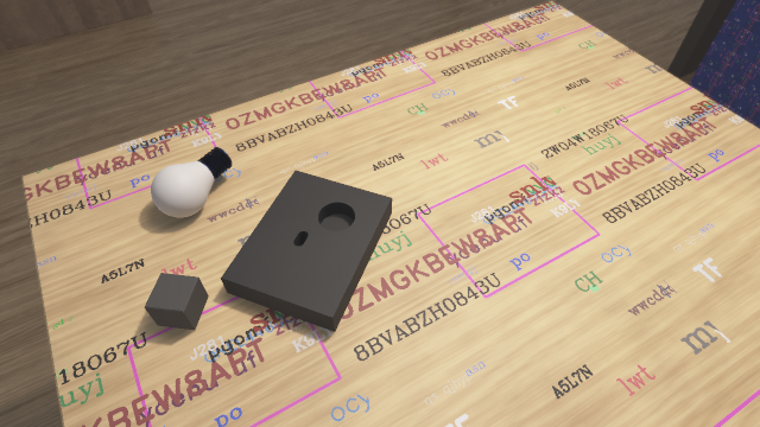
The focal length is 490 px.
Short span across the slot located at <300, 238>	1 cm
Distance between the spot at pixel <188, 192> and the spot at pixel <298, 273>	13 cm
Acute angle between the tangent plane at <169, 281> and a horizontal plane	0°
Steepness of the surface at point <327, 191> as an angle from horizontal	0°
